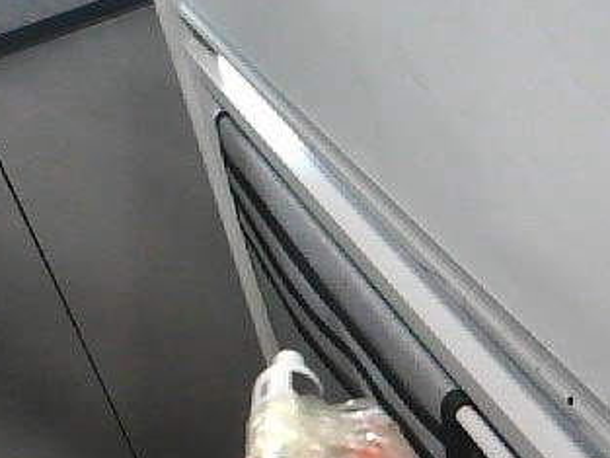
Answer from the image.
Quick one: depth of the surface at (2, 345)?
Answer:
around 100.8 centimetres
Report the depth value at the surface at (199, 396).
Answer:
around 112.7 centimetres
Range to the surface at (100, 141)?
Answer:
around 91.7 centimetres
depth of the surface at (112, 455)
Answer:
around 114.5 centimetres
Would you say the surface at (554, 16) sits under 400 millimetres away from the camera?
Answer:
yes
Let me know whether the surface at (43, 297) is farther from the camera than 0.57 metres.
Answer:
yes
